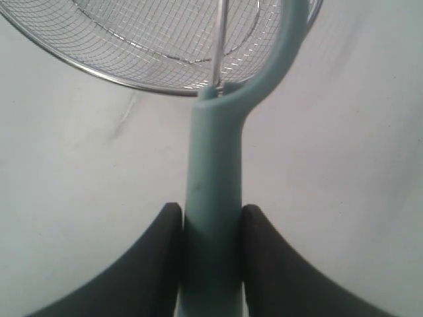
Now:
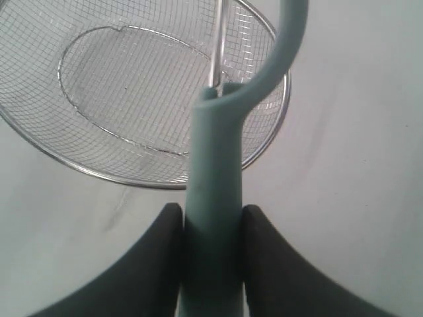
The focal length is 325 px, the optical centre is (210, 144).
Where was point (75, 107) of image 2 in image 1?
[76, 4]
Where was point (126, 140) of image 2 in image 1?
[133, 43]
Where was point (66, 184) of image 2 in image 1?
[69, 88]
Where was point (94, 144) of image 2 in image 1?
[98, 47]
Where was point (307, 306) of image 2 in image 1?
on the gripper
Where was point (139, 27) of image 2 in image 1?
out of view
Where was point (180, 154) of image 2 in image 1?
[192, 62]
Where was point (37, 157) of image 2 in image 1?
[36, 57]
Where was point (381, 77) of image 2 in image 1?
out of view
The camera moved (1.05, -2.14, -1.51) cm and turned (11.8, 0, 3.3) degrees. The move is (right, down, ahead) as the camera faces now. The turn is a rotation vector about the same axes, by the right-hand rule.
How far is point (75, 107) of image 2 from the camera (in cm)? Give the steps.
In image 1: (76, 4)
Lens distortion: small
Without the rotation = (76, 4) rotated by (-11.8, 0, -3.3) degrees = (79, 85)
Shift in y = 85 - 107 = -22 px
Pixels from centre = 85 - 144 = -59 px
Depth = (focal length × move down - pixels from centre × move ahead) / shift = (325 × (-2.14) - (-59) × (-1.51)) / (-22) = (-695.5 - 89.09) / (-22) = -784.59 / (-22) = 35.7 cm
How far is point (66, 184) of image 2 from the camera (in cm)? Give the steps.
In image 1: (69, 88)
Lens distortion: small
Without the rotation = (69, 88) rotated by (-11.8, 0, -3.3) degrees = (70, 164)
Shift in y = 164 - 184 = -20 px
Pixels from centre = 164 - 144 = 20 px
Depth = (focal length × move down - pixels from centre × move ahead) / shift = (325 × (-2.14) - 20 × (-1.51)) / (-20) = (-695.5 - (-30.2)) / (-20) = -665.3 / (-20) = 33.3 cm
